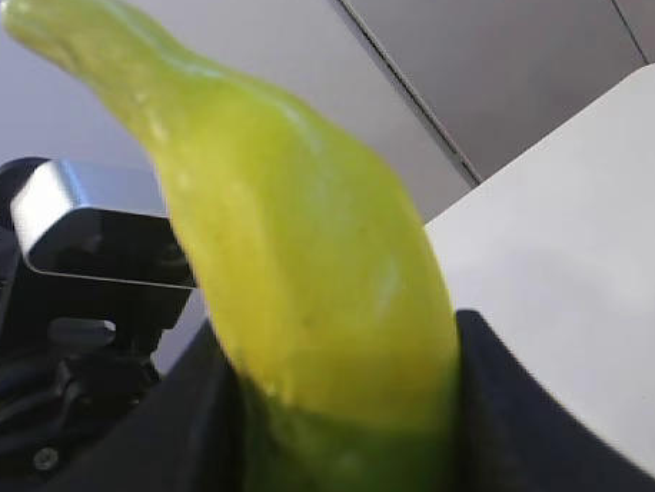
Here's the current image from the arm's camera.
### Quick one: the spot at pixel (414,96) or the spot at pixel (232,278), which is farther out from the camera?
the spot at pixel (414,96)

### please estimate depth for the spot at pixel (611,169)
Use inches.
26.3 inches

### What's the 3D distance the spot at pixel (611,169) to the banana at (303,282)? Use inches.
25.3 inches

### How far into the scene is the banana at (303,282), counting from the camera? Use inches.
3.6 inches

